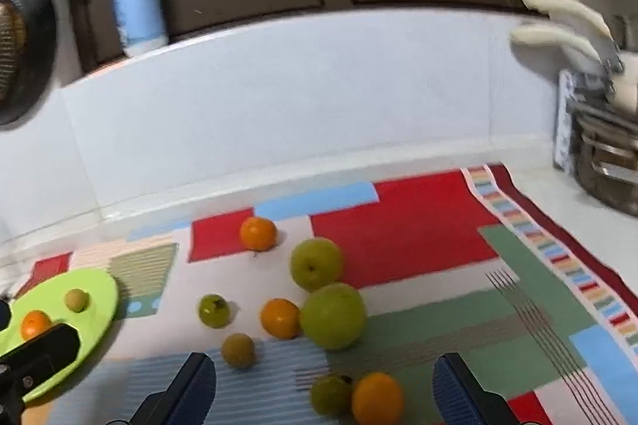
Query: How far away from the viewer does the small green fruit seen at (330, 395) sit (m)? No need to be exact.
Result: The camera is 0.21 m from the small green fruit seen at (330, 395).
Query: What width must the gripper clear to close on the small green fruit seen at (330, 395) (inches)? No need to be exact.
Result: That'd be about 1 in.
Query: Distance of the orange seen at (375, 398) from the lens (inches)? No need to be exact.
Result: Depth: 8 in.
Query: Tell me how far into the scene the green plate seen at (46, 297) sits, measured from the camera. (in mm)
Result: Approximately 367 mm.
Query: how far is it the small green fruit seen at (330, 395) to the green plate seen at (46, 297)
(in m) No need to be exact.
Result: Just about 0.40 m.
